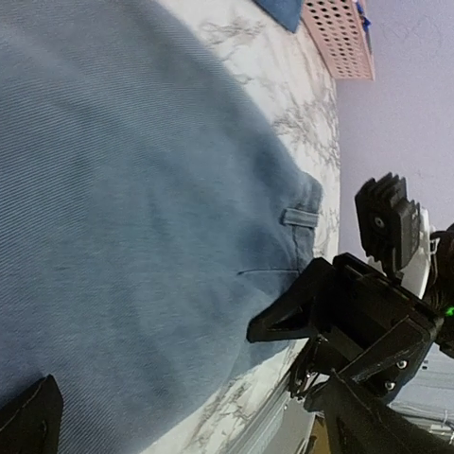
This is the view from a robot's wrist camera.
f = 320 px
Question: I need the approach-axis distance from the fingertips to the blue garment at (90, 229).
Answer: 55 millimetres

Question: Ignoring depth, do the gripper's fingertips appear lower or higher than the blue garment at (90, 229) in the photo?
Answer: lower

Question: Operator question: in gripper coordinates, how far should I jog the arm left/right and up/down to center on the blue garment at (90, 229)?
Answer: left 42 millimetres, up 35 millimetres

